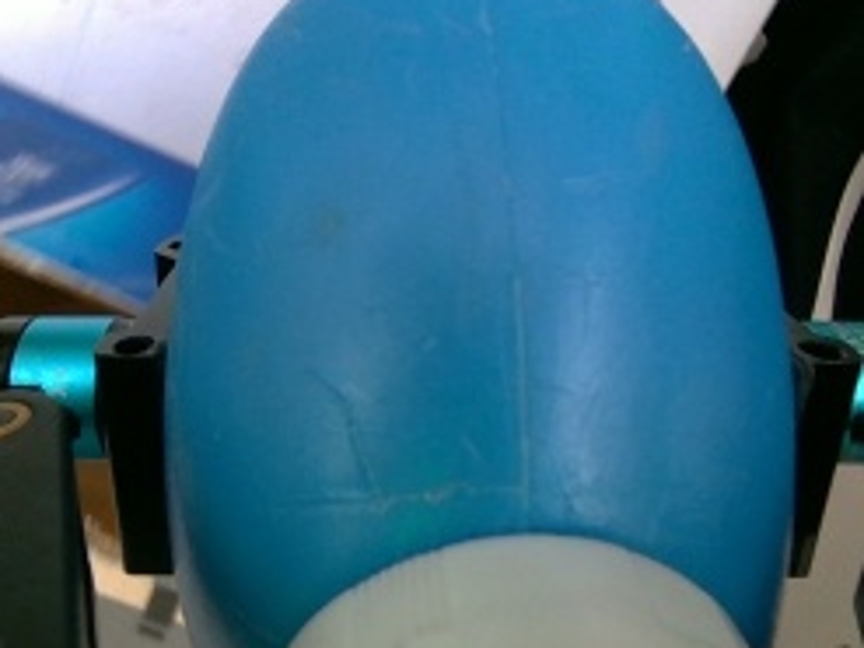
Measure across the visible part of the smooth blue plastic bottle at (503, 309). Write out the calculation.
Real size ≈ 6.0 cm
Opposite edges: (176, 309), (781, 309)
Size in the image = 781 − 176 = 605 px
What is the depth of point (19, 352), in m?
0.087
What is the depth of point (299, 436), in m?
0.065
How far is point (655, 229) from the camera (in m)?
0.070
